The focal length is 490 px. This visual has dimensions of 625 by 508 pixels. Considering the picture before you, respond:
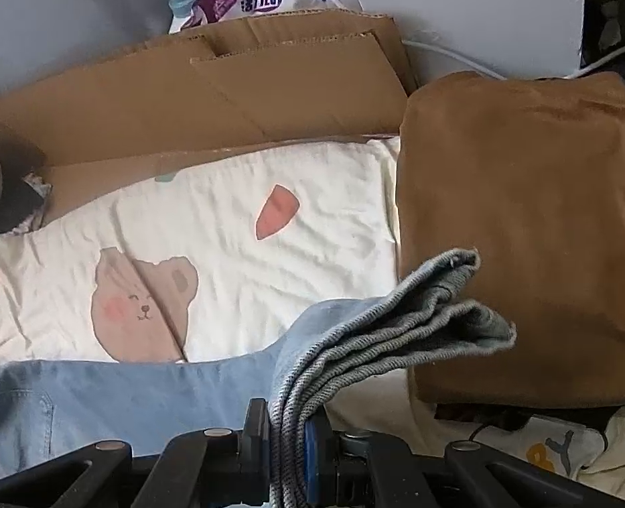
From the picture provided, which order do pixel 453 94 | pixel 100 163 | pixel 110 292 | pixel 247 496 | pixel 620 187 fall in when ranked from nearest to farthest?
pixel 247 496 < pixel 620 187 < pixel 453 94 < pixel 110 292 < pixel 100 163

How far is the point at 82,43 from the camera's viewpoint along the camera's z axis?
64.2 cm

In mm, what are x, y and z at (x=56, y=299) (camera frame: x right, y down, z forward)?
(-418, 68, 739)

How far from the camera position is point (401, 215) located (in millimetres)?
448

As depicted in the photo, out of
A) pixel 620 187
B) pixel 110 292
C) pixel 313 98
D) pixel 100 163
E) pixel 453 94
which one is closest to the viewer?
pixel 620 187

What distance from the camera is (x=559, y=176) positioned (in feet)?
1.383

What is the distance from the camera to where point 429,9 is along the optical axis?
1.511ft

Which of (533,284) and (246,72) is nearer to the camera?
(533,284)

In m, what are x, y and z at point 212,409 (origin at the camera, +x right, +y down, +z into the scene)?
(-0.117, 0.182, 0.560)

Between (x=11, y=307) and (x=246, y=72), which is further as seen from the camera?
(x=11, y=307)

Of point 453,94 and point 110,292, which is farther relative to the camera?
point 110,292

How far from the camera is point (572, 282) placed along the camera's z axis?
401mm

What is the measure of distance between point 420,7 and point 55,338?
0.694 meters

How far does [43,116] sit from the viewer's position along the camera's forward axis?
76.2 cm

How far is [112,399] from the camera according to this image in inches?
24.29

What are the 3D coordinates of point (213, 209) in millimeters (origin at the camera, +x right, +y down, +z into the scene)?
(-140, -64, 699)

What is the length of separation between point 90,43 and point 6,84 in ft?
0.739

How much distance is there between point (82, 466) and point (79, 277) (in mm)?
743

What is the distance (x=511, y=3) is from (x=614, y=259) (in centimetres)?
26.7

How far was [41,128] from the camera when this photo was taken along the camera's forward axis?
801 millimetres

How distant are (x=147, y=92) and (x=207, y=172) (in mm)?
153

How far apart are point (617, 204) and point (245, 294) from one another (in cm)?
44.4

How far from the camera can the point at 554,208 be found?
41.5 centimetres
